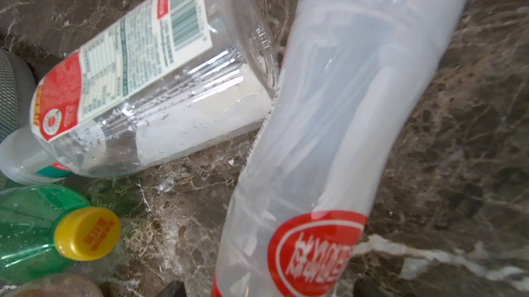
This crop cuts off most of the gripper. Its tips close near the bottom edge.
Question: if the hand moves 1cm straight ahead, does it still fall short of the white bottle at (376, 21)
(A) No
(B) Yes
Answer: B

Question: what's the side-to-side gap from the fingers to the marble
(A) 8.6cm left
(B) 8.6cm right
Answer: B

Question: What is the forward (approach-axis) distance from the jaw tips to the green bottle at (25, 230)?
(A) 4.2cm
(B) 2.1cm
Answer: A

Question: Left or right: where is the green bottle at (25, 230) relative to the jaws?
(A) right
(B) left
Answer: B

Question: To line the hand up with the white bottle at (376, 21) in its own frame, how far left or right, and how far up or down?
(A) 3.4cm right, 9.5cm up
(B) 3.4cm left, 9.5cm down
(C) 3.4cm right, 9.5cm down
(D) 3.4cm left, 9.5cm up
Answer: A

